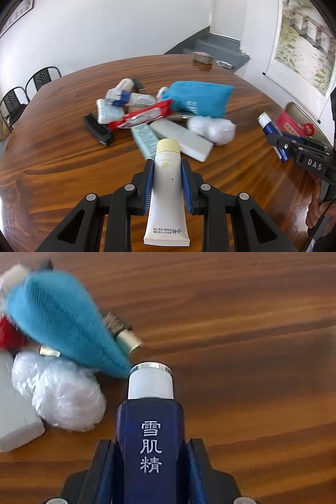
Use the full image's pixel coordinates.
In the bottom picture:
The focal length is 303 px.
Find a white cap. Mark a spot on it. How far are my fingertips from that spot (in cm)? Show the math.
Where the fingertips would meet: pixel (150, 455), depth ≈ 12.9 cm
White cap: pixel (150, 384), depth ≈ 12.9 cm
Ahead = object depth - fingertip depth = 12.9 - 12.9 = 0.0 cm
Right of the fingertips ≈ 0.0 cm
Down from the fingertips ≈ -3.1 cm
Total distance = √(ahead² + right² + down²) = √(0.0² + 0.0² + (-3.1)²) = 3.1 cm
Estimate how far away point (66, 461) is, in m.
0.177
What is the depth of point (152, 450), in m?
0.110
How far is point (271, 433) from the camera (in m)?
0.166
